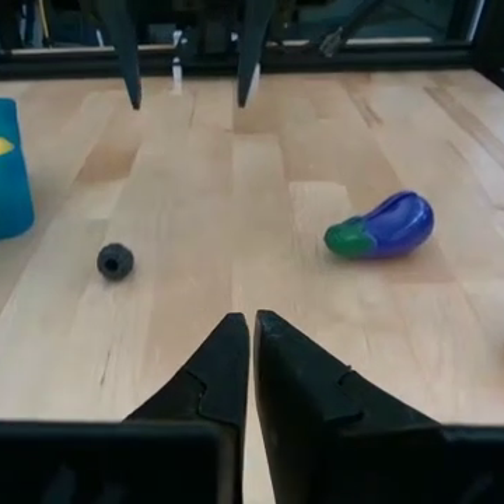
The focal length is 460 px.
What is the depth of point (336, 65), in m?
0.607
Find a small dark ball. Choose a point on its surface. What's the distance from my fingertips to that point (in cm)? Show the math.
Where the fingertips would meet: pixel (243, 335), depth ≈ 11.0 cm
Small dark ball: pixel (115, 256), depth ≈ 28.3 cm
Forward = object depth − fingertip depth = 28.3 − 11.0 = 17.3 cm
Right of the fingertips ≈ -6.4 cm
Down from the fingertips ≈ -1.9 cm
Distance = √(forward² + right² + down²) = √(17.3² + (-6.4)² + (-1.9)²) = 18.5 cm
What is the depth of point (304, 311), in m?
0.263
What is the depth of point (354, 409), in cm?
6.2
